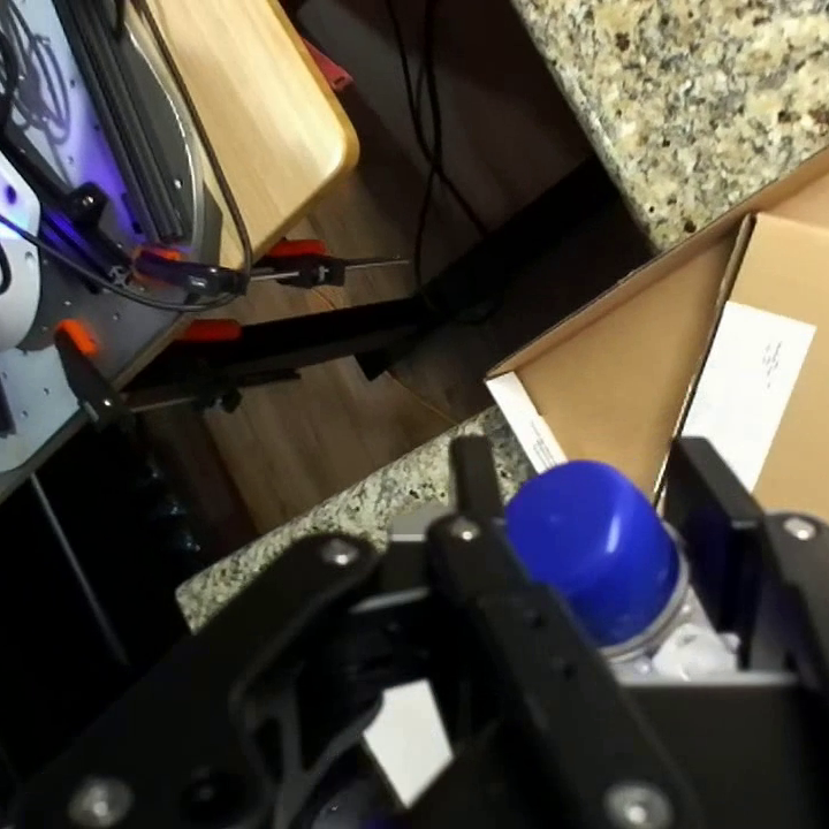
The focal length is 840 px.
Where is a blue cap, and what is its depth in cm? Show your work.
Pixel: (586, 531)
Edges: (533, 479), (660, 611)
Apparent size = √((660 - 533)² + (611 - 479)²) = 183 px
Physical size ≈ 3.6 cm
Depth = focal length × physical size / apparent size = 840 × 3.6 / 183 = 16.5 cm
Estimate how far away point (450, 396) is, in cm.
163.7
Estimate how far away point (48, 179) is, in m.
0.660
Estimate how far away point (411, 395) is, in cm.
168.1
